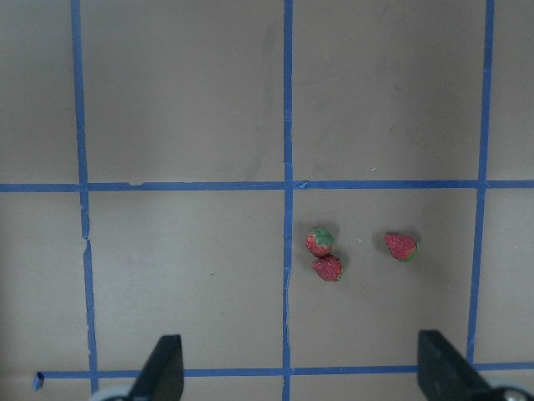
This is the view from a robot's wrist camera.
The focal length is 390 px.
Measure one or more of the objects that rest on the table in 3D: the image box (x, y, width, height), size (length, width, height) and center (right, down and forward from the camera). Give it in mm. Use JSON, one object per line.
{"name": "red strawberry", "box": [306, 227, 28, 30], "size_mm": [29, 29, 32], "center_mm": [61, 47, 457]}
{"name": "red strawberry", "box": [312, 254, 30, 28], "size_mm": [31, 28, 30], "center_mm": [70, 78, 462]}
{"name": "red strawberry", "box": [385, 233, 33, 29], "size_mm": [31, 30, 29], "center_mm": [158, 56, 461]}

